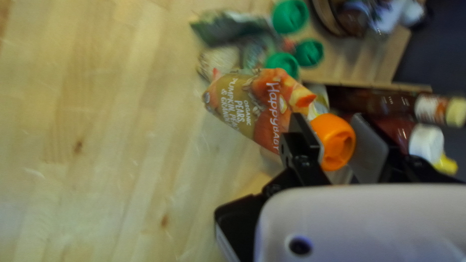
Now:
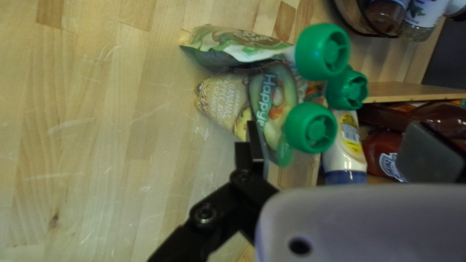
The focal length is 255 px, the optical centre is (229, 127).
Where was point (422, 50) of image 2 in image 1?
[390, 57]
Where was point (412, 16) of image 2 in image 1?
[374, 21]
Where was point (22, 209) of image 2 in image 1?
[57, 133]
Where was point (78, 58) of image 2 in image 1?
[113, 21]
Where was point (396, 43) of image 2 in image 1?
[367, 47]
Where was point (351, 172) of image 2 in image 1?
hidden
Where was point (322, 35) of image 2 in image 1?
[286, 5]
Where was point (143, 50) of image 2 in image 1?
[161, 22]
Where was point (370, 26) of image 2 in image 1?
[342, 27]
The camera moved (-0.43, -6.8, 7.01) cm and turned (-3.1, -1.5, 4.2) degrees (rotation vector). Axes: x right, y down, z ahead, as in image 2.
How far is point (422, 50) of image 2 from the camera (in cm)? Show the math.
Match in image 1: (390, 57)
Lens distortion: small
With the camera's turn undone = (390, 57) rotated by (3.1, 1.5, -4.2) degrees = (396, 28)
Disparity in x = 396 - 422 = -26 px
Pixels from centre = 396 - 229 = 167 px
Depth = (focal length · move right - pixels from centre · move ahead) / disparity = (255 · (-0.43) - 167 · 7.01) / (-26) = (-109.65 - 1170.67) / (-26) = -1280.32 / (-26) = 49.2 cm
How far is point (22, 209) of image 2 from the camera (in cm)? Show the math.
Match in image 1: (57, 133)
Lens distortion: small
With the camera's turn undone = (57, 133) rotated by (3.1, 1.5, -4.2) degrees = (67, 131)
Disparity in y = 131 - 209 = -78 px
Pixels from centre = 131 - 127 = 4 px
Depth = (focal length · move down - pixels from centre · move ahead) / disparity = (255 · (-6.8) - 4 · 7.01) / (-78) = (-1734 - 28.04) / (-78) = -1762.04 / (-78) = 22.6 cm
